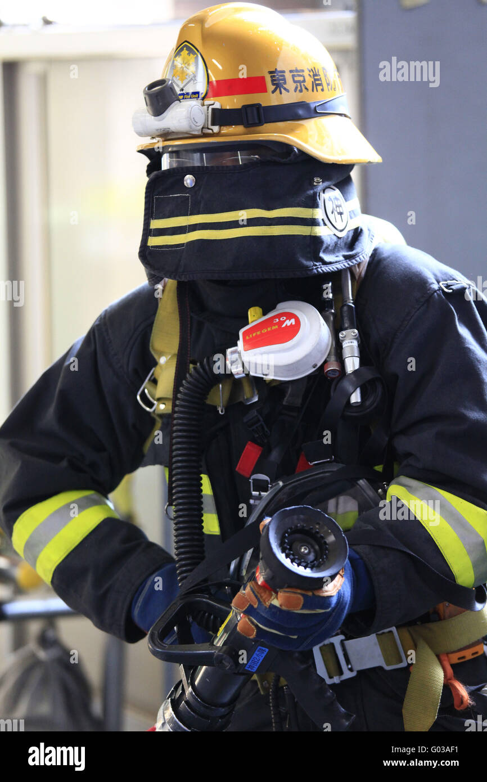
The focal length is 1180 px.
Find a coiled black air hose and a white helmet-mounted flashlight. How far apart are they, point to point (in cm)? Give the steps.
Coiled black air hose: pixel (190, 465), depth: about 153.3 cm
White helmet-mounted flashlight: pixel (172, 113), depth: about 152.0 cm
Offset in the image plane: about 45.5 cm
Depth offset = 153.3 - 152.0 = 1.3 cm
Straight-line distance = sqrt(offset in the image plane^2 + depth offset^2) = sqrt(45.5^2 + 1.3^2) = 45.5 cm
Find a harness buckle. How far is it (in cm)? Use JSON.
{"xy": [357, 655], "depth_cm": 152.7}
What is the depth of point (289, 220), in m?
1.477
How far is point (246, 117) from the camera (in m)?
1.519
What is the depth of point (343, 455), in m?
1.519
